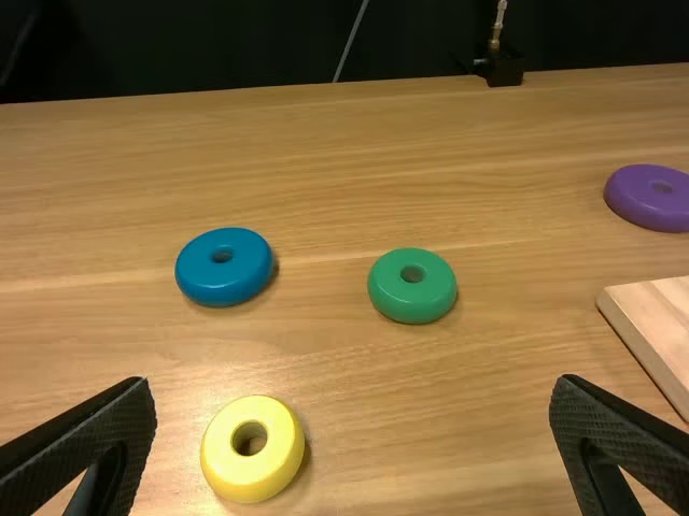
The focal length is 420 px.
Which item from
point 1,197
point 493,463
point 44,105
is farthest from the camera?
point 44,105

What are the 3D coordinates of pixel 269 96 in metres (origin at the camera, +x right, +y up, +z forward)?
(-0.101, 0.207, 0.543)

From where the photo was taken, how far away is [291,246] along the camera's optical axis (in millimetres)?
324

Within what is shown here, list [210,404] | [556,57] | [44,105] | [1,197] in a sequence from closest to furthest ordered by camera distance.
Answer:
[210,404] → [1,197] → [44,105] → [556,57]

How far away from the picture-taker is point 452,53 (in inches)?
24.08

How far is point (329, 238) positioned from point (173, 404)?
6.37 inches

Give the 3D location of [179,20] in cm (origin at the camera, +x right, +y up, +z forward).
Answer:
(-22.4, 31.2, 55.2)

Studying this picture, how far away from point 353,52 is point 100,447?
2.018ft

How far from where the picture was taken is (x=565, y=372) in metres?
0.237

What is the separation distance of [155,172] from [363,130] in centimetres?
22.0

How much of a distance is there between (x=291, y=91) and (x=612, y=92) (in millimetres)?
413

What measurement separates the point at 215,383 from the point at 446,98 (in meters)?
0.445

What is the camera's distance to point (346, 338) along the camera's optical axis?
0.849 ft

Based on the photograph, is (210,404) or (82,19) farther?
(82,19)

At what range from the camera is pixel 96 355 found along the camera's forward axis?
0.252 m

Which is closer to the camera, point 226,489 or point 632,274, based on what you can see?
point 226,489

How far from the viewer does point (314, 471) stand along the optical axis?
0.200 meters

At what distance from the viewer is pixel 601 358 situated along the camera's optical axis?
24.4 cm

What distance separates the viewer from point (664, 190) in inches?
13.41

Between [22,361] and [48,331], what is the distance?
0.074ft

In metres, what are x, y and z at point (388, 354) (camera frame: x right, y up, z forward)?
(0.024, -0.058, 0.249)

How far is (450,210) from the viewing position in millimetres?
354
